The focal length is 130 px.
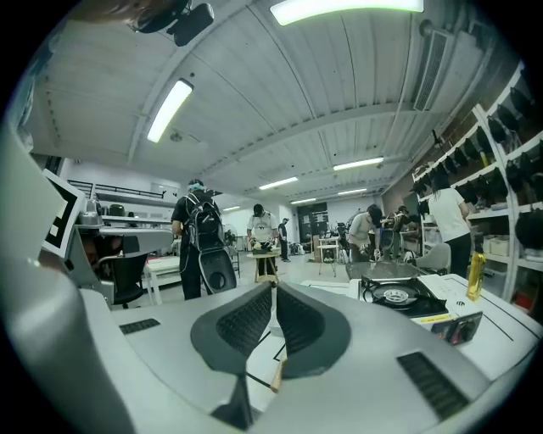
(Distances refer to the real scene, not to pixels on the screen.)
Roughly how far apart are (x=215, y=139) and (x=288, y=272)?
12.165 feet

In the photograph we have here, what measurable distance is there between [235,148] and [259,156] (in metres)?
0.638

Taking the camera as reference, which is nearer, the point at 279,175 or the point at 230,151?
the point at 230,151

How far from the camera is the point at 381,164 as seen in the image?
2.690 m

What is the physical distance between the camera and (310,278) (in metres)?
2.844

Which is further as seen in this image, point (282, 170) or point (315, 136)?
point (282, 170)

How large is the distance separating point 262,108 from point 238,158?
4.210ft

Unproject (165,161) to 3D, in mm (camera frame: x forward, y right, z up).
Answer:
(2538, -2758, 1435)

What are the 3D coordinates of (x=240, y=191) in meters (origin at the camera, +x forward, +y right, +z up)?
(5.035, -1.353, 1.037)

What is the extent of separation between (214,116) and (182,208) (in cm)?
165.5

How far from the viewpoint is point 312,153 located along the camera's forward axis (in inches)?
119.09

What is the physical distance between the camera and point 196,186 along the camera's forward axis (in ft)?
4.458

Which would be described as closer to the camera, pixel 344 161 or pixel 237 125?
pixel 237 125

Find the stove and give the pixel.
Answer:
(398, 297)

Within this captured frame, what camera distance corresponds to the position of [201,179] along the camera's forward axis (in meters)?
3.457

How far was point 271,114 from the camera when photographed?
179.6 cm

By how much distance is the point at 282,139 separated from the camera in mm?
2187

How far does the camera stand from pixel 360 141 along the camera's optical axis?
242.2cm
